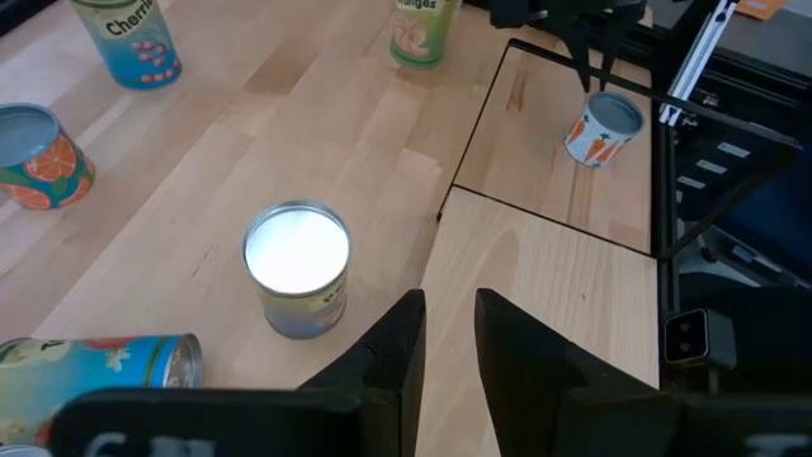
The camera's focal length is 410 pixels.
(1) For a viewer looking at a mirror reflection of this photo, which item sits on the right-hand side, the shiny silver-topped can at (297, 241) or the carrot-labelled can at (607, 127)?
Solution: the shiny silver-topped can
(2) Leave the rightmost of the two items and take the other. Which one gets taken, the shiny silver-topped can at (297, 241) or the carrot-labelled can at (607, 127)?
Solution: the shiny silver-topped can
